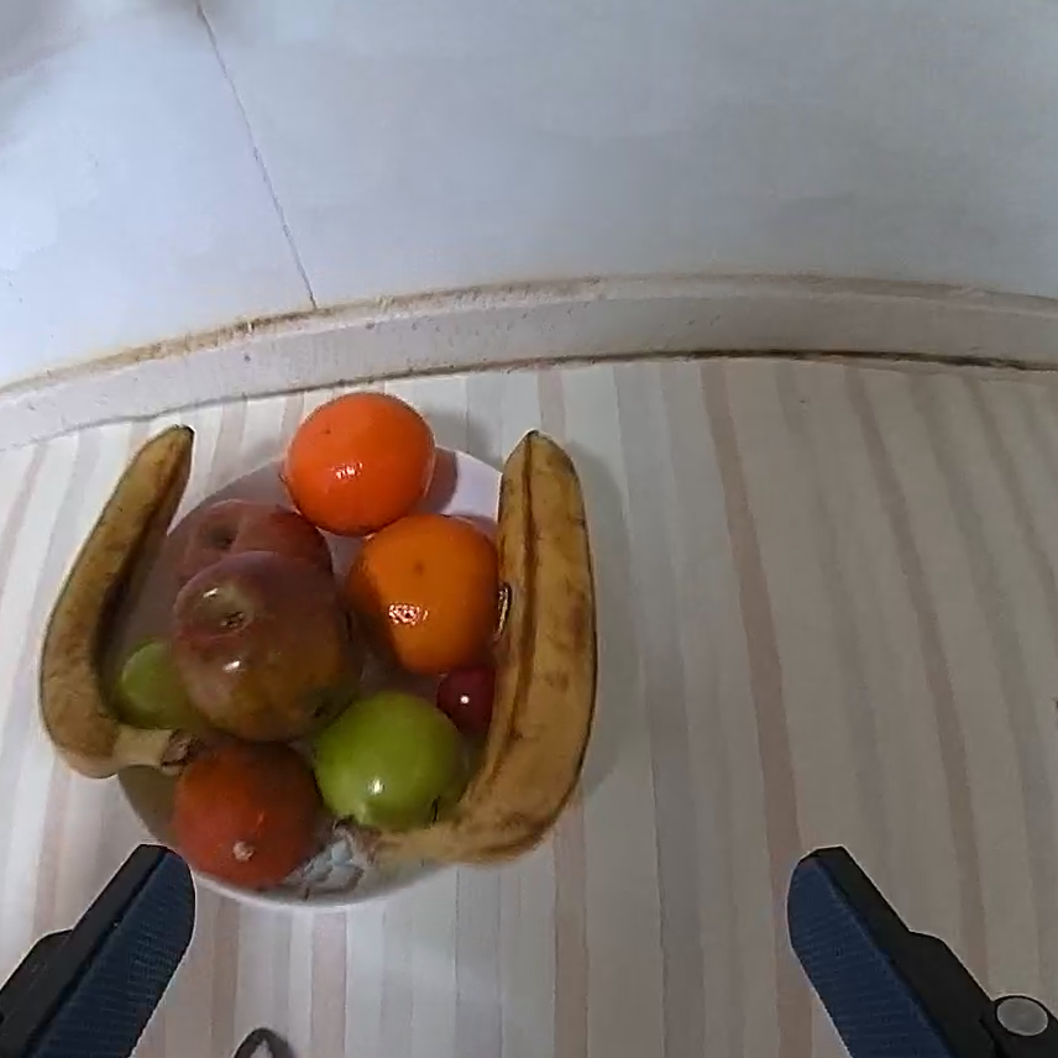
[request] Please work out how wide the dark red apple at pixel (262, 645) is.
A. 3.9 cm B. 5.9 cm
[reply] B
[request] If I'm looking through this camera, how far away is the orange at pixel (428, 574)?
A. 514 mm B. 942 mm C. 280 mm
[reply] C
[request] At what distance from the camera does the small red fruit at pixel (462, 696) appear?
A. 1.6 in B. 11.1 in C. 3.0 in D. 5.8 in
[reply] B
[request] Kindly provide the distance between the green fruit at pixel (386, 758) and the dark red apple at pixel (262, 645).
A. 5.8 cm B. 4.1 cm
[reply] A
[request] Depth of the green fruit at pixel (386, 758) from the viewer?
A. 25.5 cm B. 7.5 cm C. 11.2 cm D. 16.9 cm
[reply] A
